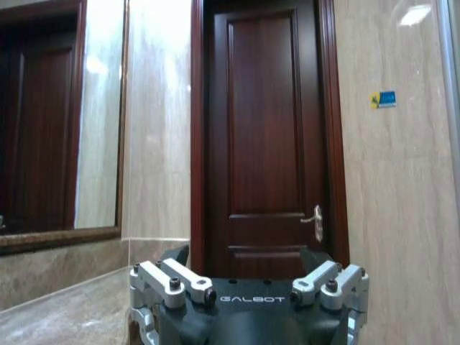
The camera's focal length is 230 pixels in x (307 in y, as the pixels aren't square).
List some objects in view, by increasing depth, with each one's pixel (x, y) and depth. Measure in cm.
blue and yellow sign: [386, 99]; 120.5 cm
dark brown wooden door: [266, 167]; 135.6 cm
dark brown wooden door: [40, 131]; 157.3 cm
wood framed mirror: [62, 62]; 160.9 cm

